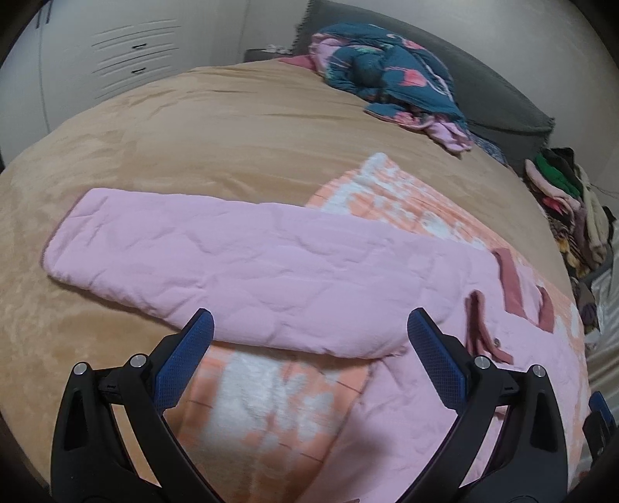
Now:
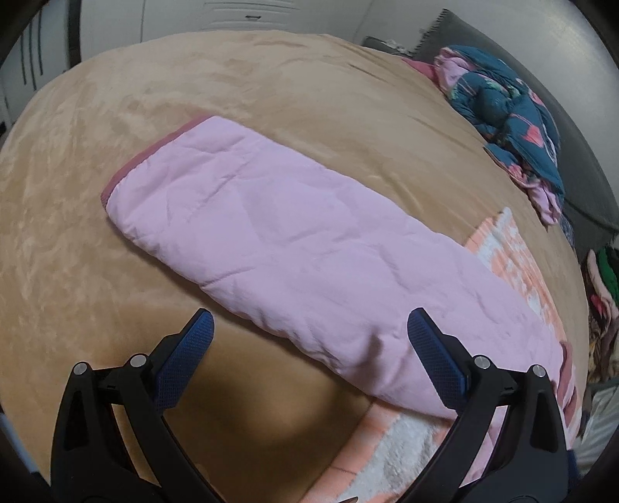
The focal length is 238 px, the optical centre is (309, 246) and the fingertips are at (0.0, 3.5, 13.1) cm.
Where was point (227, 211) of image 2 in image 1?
[97, 245]
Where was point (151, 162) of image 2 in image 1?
[58, 233]
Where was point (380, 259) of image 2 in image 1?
[188, 240]
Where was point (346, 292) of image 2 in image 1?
[156, 266]
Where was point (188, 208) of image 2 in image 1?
[80, 251]
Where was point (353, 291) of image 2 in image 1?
[161, 264]
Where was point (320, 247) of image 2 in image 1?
[143, 246]
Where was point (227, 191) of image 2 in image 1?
[98, 234]
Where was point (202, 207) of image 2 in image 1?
[87, 247]
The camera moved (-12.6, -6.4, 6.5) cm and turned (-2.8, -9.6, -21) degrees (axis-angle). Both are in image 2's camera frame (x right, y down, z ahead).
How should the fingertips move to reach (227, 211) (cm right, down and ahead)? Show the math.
Same point in image 1: (97, 245)
Lens distortion: too large to triangulate
Depth by eye ≈ 14.9 cm
Right of the camera ≈ -5.4 cm
Down from the camera ≈ -2.3 cm
Offset = (right, down, depth) - fingertips = (-5.4, -2.3, 14.9) - (0.0, 3.5, 13.1) = (-5.4, -5.8, 1.8) cm
Between the fingers? no
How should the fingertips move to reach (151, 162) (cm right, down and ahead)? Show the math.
Same point in image 1: (58, 233)
Lens distortion: too large to triangulate
Depth by eye ≈ 14.8 cm
Right of the camera ≈ -12.5 cm
Down from the camera ≈ -6.6 cm
Offset = (right, down, depth) - fingertips = (-12.5, -6.6, 14.8) - (0.0, 3.5, 13.1) = (-12.5, -10.1, 1.7) cm
Between the fingers? no
